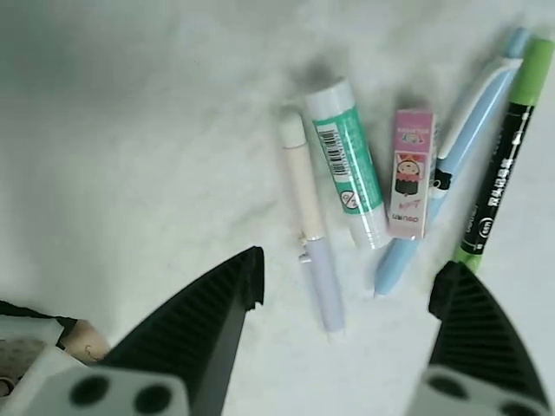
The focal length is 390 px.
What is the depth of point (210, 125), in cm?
18.4
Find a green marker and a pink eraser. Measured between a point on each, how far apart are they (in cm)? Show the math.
Green marker: pixel (526, 87), depth ≈ 16.4 cm
Pink eraser: pixel (414, 125), depth ≈ 16.2 cm
Difference in the image plane ≈ 5.0 cm
Depth difference = 16.4 − 16.2 = 0.2 cm
Distance = √(difference in the image plane² + depth difference²) = √(5.0² + 0.2²) = 5.0 cm
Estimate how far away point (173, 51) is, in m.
0.171
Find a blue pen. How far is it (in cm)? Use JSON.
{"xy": [484, 99], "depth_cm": 16.6}
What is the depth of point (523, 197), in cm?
19.4
